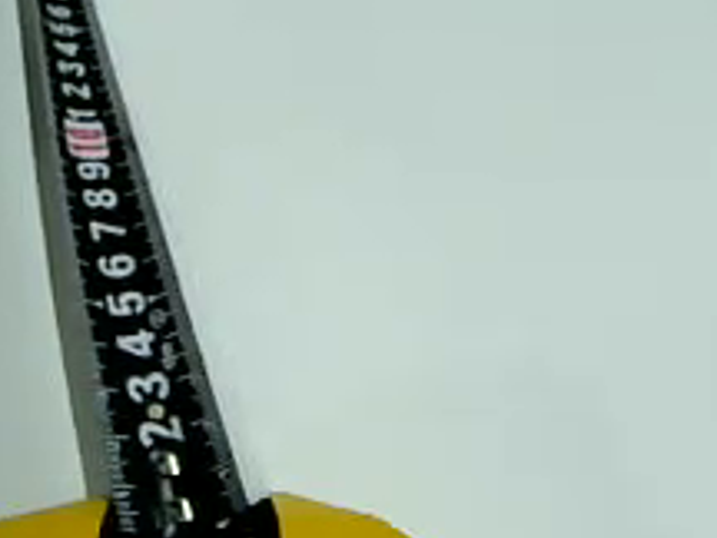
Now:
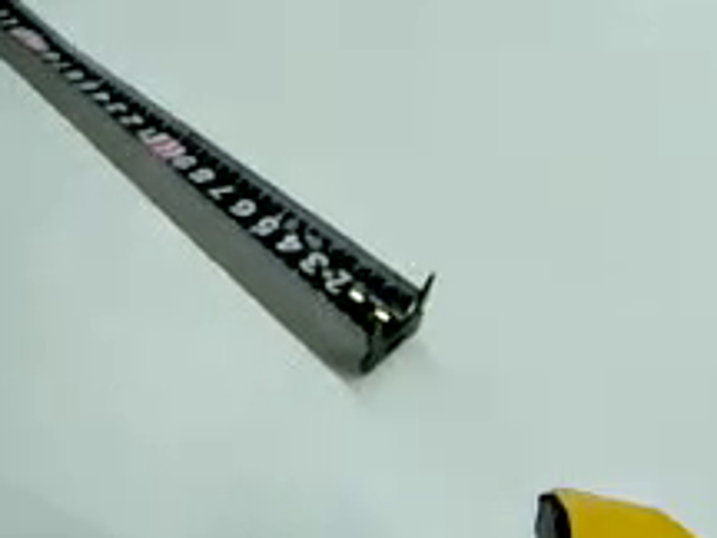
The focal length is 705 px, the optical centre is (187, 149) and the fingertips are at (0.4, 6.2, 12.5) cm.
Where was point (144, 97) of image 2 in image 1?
[111, 69]
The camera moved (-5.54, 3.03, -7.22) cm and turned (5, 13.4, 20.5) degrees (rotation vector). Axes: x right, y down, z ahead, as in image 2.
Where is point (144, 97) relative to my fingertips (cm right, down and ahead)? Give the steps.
Match in image 1: (111, 69)
Lens distortion: small
Without the rotation = (111, 69) rotated by (-5, -13.4, -20.5) degrees = (-73, 191)
Shift in x = -73 - 144 = -217 px
Pixels from centre = -73 - 187 = -260 px
Depth = (focal length * move right - pixels from centre * move ahead) / shift = (705 * (-5.54) - (-260) * (-7.22)) / (-217) = (-3905.7 - 1877.2) / (-217) = -5782.9 / (-217) = 26.6 cm
Right of the camera = (x - centre x) * depth / focal length = (144 - 187) * 26.6 / 705 = -1.6 cm
Down from the camera = (y - centre y) * depth / focal length = (97 - 149) * 26.6 / 705 = -2.0 cm
From the fingertips = (right, down, depth) - fingertips = (-1.6, -2.0, 26.6) - (0.4, 6.2, 12.5) = (-2.0, -8.2, 14.1) cm
Is that point where the fingertips would close? no
